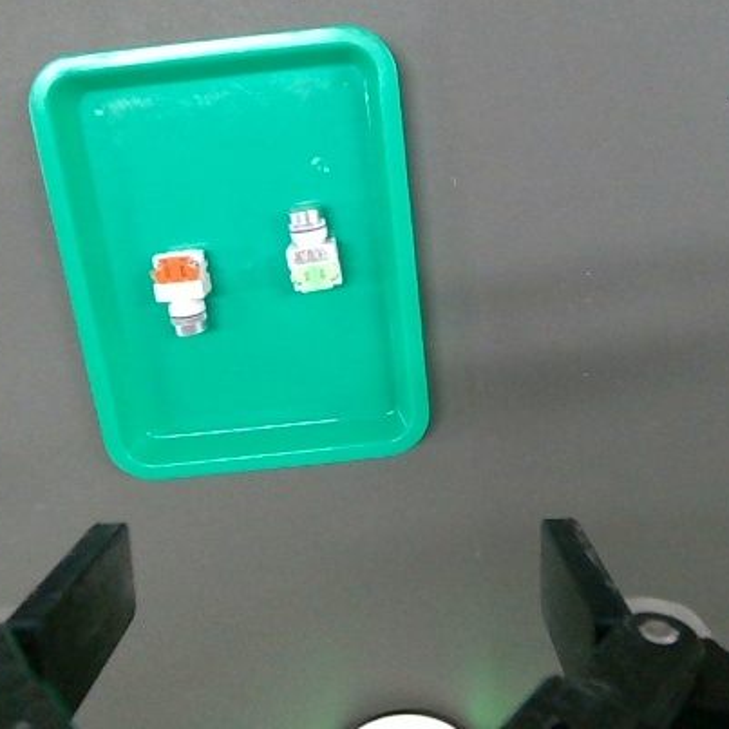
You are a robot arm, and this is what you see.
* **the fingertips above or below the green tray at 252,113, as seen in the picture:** Below
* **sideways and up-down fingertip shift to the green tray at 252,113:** Left by 8.9cm, then up by 17.2cm
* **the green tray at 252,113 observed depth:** 52.5cm
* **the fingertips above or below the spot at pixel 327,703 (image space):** Above
